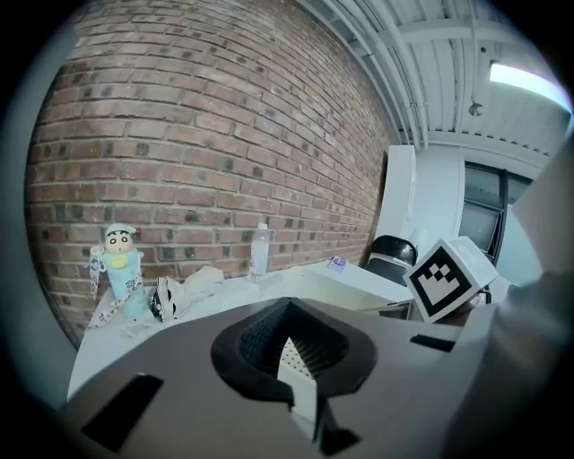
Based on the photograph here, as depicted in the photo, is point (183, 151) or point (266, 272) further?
point (266, 272)

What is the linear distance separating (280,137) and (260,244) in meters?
0.412

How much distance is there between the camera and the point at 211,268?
1.283 feet

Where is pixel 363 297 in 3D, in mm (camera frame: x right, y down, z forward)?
(180, 152, 272)

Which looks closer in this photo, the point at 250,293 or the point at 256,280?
the point at 250,293

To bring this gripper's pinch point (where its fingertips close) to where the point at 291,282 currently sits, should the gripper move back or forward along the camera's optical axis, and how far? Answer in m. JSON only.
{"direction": "forward", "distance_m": 0.224}

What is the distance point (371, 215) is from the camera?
121.5 cm

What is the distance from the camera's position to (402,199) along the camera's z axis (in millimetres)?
1035

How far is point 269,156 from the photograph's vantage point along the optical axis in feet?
1.500

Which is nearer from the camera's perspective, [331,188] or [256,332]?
[256,332]

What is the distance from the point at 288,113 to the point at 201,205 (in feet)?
1.603

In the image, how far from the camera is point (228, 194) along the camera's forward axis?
16.04 inches

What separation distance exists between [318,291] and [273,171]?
0.435 metres

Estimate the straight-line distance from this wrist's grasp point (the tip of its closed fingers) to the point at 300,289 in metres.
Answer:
0.275

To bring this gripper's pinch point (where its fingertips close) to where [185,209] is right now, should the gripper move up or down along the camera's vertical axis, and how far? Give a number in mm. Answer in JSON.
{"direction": "up", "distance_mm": 120}

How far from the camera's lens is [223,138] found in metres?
0.349

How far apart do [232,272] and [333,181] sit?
2.233ft

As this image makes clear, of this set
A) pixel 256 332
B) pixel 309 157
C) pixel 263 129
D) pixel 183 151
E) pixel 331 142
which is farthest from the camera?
pixel 331 142

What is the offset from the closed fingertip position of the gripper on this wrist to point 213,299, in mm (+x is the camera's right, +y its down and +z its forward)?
(-223, 147, 237)

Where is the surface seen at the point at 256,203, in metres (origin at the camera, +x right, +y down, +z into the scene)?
(-0.109, -0.101, 0.477)

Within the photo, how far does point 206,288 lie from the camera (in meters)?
0.334

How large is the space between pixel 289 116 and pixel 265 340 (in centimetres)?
66.2

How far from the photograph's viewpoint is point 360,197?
0.967 metres

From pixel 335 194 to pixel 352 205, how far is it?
0.822 ft

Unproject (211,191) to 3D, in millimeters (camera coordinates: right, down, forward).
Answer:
(-229, -124, 374)

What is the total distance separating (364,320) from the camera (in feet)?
0.200

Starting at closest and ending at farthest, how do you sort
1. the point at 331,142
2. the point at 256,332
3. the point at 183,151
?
1. the point at 256,332
2. the point at 183,151
3. the point at 331,142
